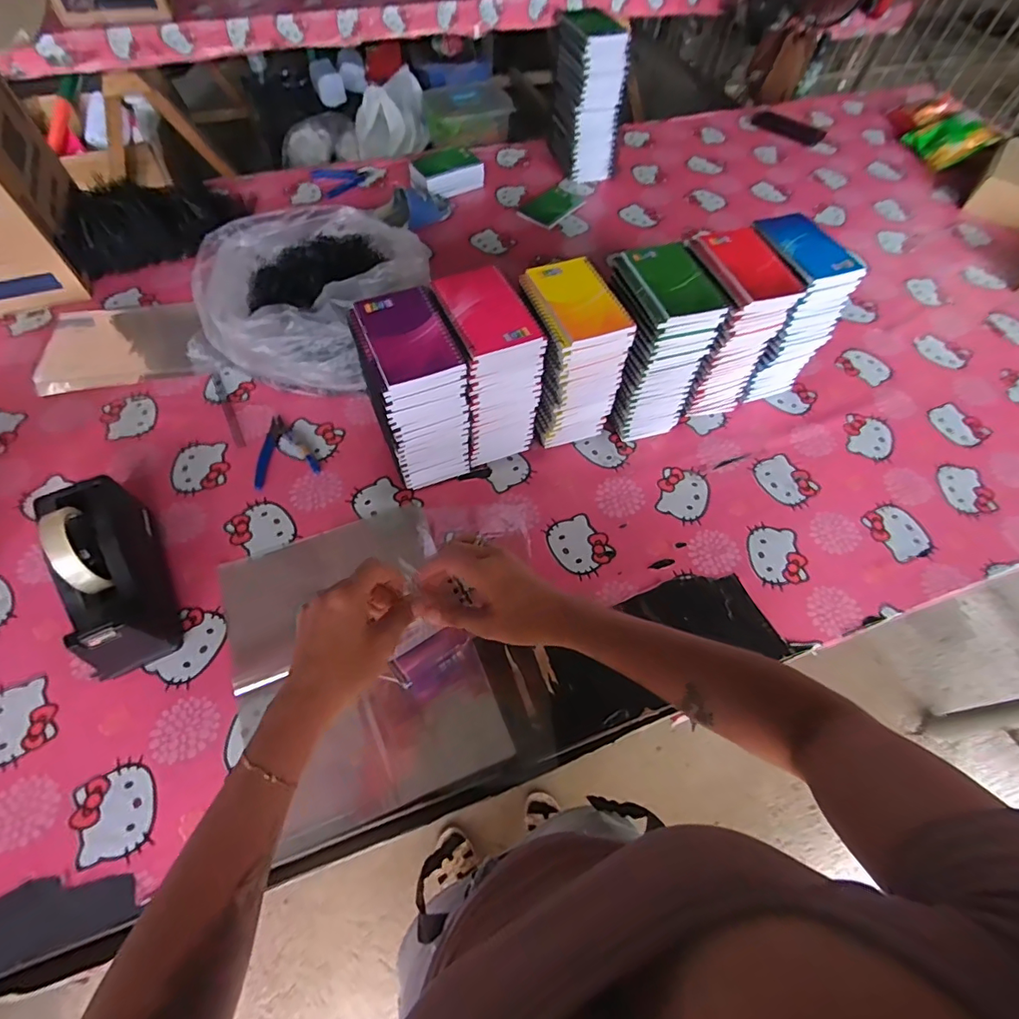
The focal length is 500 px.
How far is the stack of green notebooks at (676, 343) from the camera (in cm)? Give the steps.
Opposite edges: (662, 244), (667, 432)
Real size across the view ~ 25.6 cm
Size in pixels = sqrt((667 - 662)**2 + (432 - 244)**2) = 188 px
Distance from the camera = focal length * real size / size in pixels = 500 * 25.6 / 188 = 68.1 cm
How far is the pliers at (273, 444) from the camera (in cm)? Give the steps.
Opposite edges: (280, 416), (256, 490)
Real size across the view ~ 10.8 cm
Size in pixels = sqrt((280 - 256)**2 + (490 - 416)**2) = 78 px
Distance from the camera = focal length * real size / size in pixels = 500 * 10.8 / 78 = 69.2 cm
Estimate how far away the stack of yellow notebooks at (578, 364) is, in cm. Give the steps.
Opposite edges: (570, 259), (590, 438)
Real size across the view ~ 23.8 cm
Size in pixels = sqrt((590 - 570)**2 + (438 - 259)**2) = 180 px
Distance from the camera = focal length * real size / size in pixels = 500 * 23.8 / 180 = 66.1 cm
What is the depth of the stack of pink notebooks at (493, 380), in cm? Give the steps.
Opposite edges: (479, 268), (519, 452)
Real size across the view ~ 24.0 cm
Size in pixels = sqrt((519 - 479)**2 + (452 - 268)**2) = 188 px
Distance from the camera = focal length * real size / size in pixels = 500 * 24.0 / 188 = 63.8 cm
